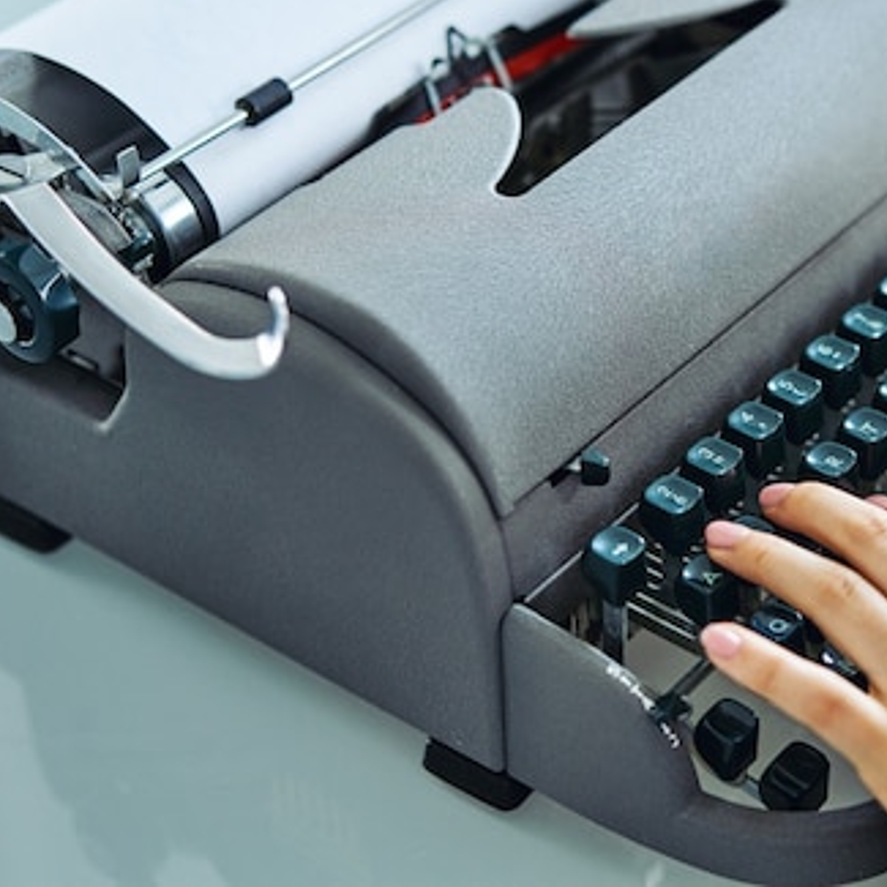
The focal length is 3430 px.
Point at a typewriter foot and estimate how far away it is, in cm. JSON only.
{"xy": [473, 776], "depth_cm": 95.8}
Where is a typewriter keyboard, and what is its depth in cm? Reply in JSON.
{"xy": [858, 451], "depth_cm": 98.1}
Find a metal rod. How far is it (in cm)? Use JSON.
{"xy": [429, 1], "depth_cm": 102.7}
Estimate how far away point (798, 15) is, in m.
1.06
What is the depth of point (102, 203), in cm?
94.6
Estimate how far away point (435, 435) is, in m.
0.91
